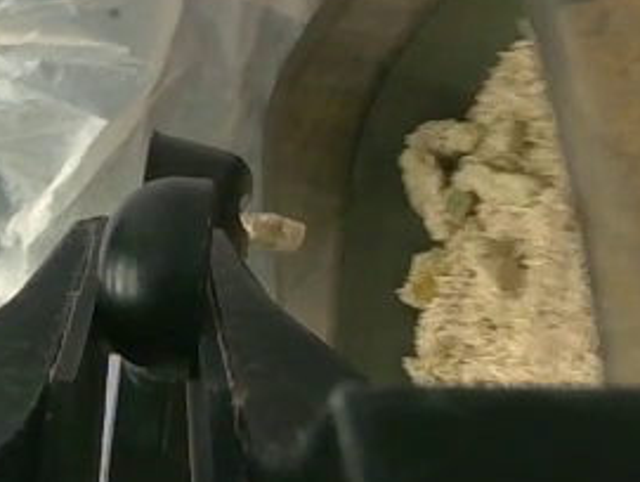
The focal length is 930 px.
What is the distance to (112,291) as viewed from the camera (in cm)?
11.1

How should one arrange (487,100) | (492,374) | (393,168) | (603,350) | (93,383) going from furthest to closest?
(393,168)
(487,100)
(492,374)
(603,350)
(93,383)

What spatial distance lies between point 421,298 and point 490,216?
50 mm

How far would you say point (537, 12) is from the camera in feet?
0.727

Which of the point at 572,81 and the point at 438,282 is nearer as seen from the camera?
the point at 572,81

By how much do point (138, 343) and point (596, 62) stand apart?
0.139 metres

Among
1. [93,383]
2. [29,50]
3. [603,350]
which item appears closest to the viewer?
[93,383]

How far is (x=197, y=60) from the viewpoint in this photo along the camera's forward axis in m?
0.376

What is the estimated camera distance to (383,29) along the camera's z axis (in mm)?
387

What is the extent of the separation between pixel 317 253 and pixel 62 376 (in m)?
0.341

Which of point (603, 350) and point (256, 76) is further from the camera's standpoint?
point (256, 76)

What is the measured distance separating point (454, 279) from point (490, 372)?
0.148 feet

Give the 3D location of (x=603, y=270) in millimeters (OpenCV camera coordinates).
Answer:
(56, 5, 200)

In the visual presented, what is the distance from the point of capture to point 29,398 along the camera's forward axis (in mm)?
77

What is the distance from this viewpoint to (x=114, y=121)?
325 mm

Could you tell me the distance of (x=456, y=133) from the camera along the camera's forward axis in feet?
1.376

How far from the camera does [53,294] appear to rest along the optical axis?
4.16 inches

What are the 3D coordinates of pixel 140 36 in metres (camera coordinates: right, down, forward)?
(-0.062, -0.071, 0.312)

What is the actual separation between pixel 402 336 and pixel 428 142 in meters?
0.086

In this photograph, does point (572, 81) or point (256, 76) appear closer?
point (572, 81)

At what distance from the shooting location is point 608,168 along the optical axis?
0.668ft

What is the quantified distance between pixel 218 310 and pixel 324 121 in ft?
1.070

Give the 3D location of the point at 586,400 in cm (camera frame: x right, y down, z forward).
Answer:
(1.0, 0.6, 3.8)
